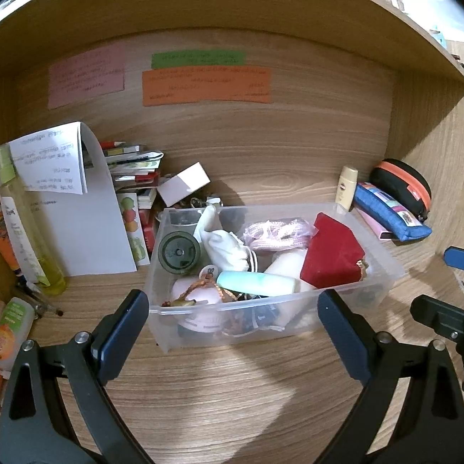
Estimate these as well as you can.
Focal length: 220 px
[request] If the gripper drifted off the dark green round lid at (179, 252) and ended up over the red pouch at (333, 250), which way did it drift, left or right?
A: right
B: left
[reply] A
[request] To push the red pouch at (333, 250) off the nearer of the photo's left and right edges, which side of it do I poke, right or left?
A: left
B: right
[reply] A
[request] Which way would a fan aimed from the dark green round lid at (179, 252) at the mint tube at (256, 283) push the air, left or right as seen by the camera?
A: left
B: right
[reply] B
